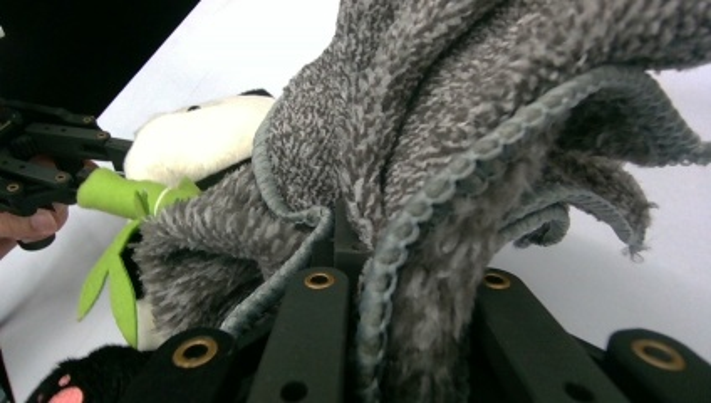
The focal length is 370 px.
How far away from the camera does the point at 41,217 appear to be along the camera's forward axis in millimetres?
234

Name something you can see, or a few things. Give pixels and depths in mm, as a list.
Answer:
- bunched grey towel (468, 126): 64 mm

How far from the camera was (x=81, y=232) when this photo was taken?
1.265 feet

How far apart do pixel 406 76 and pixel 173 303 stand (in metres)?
0.11

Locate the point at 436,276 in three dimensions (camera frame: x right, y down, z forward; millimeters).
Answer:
(15, 14, 66)

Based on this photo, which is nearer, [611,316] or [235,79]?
[611,316]

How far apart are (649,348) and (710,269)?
0.492ft

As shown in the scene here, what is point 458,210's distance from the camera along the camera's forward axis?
66 mm

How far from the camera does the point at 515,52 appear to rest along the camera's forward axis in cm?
6.4

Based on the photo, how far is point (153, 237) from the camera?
0.438 feet

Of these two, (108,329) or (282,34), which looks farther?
(282,34)

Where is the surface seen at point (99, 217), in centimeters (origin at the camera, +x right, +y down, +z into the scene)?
(-27.1, 1.7, 38.4)

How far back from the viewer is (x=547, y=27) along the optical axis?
0.06 m

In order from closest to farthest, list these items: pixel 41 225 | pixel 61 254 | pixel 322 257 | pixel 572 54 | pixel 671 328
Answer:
pixel 572 54, pixel 322 257, pixel 671 328, pixel 41 225, pixel 61 254

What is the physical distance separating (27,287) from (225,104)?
0.34 metres

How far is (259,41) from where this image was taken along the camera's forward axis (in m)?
0.41

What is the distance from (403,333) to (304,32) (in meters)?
0.38

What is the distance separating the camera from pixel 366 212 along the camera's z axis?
0.08m
